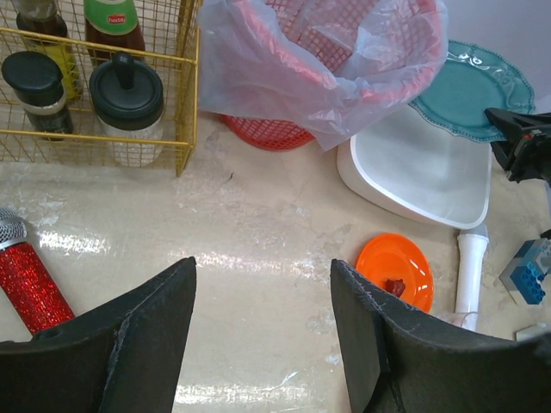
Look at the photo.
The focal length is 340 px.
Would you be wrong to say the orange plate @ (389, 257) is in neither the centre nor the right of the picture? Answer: Yes.
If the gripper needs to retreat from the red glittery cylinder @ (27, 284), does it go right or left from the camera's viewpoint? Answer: Right.
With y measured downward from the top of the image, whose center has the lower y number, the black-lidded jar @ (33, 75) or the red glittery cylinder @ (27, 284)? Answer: The black-lidded jar.
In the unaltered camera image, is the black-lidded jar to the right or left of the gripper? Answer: Left.
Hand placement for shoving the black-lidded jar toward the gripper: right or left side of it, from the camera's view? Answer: Left.
